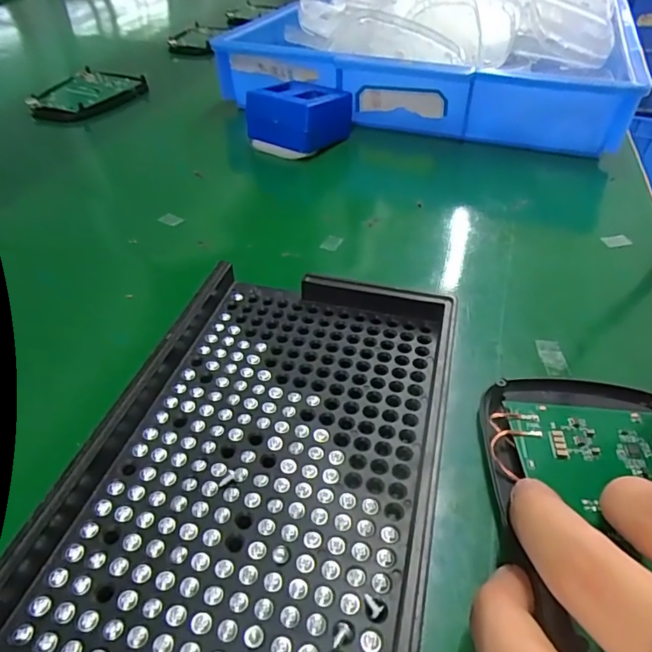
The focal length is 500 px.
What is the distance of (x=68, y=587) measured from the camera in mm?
114

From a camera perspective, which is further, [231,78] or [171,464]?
[231,78]

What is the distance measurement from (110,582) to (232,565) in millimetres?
28

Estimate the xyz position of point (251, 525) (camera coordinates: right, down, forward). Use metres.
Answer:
(-0.019, 0.050, 0.126)

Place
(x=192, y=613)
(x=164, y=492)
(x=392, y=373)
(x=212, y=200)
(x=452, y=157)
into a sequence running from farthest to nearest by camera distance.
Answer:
1. (x=212, y=200)
2. (x=452, y=157)
3. (x=392, y=373)
4. (x=164, y=492)
5. (x=192, y=613)

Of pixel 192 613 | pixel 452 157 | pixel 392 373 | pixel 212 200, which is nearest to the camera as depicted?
pixel 192 613

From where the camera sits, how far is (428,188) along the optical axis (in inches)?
14.52

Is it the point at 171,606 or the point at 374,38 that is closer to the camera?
the point at 171,606

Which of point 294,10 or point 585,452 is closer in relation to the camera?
point 585,452

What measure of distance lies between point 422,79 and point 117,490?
0.289m

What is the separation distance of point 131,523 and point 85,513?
13 mm

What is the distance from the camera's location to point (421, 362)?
0.547 ft

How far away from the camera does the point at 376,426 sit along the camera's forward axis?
0.147 metres

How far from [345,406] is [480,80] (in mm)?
245

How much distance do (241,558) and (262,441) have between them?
0.033m

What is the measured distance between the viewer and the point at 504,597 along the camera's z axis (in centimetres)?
10.8

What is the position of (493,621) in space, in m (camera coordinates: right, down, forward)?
(0.034, 0.060, 0.102)

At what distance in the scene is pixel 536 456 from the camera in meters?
0.150

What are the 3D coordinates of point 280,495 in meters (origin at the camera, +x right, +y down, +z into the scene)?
(-0.012, 0.044, 0.131)

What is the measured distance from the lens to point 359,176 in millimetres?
380

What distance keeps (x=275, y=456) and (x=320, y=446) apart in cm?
1.3

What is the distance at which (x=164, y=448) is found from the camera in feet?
0.466

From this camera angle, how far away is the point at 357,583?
115 mm
